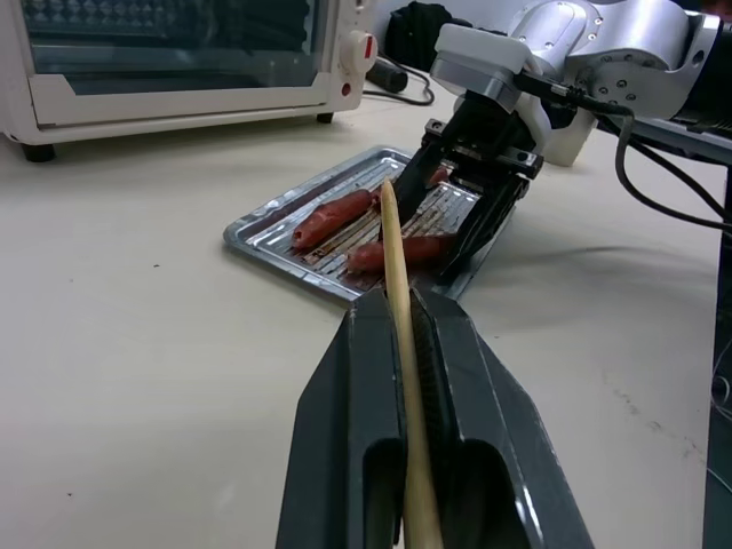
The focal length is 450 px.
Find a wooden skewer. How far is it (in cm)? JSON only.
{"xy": [418, 526], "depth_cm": 6.3}
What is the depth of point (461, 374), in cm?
6.7
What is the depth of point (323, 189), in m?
0.333
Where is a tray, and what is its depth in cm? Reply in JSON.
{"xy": [260, 235], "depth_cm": 27.2}
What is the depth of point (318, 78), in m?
0.412
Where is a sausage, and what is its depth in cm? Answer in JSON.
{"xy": [339, 212], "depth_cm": 28.8}
